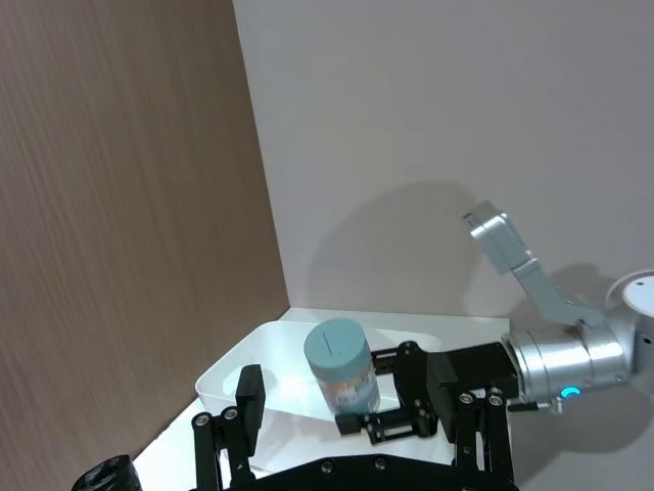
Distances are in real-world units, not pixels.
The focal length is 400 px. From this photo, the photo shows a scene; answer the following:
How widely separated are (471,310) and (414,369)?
1.690ft

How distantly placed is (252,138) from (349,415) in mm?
639

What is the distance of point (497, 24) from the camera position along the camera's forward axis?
2.032ft

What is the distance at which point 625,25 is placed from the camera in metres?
0.57

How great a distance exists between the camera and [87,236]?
1.693ft

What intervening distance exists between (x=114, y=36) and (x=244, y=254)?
0.43 meters

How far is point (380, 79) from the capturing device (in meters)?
0.71

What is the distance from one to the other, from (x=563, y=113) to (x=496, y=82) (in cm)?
11.5

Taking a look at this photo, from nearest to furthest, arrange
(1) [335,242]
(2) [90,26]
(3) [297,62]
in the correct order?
(2) [90,26] → (3) [297,62] → (1) [335,242]

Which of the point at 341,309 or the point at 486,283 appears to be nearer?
the point at 486,283

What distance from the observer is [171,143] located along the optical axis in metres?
0.64

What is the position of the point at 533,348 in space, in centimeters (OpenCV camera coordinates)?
(16.2, 8.5, 31.4)

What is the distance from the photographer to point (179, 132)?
655 millimetres

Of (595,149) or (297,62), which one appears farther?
(297,62)

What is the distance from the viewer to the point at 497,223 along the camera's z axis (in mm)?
272

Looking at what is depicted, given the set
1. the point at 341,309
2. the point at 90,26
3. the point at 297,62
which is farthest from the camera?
the point at 341,309

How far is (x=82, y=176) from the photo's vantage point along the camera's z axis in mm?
510

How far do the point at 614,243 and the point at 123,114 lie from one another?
0.80m

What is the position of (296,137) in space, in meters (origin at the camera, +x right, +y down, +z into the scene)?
(-0.063, -0.205, 0.810)

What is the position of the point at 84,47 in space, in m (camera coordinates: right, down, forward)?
(-0.312, -0.246, 0.509)

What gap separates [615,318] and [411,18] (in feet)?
1.83

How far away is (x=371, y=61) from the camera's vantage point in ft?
2.31

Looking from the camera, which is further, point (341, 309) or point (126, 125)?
point (341, 309)
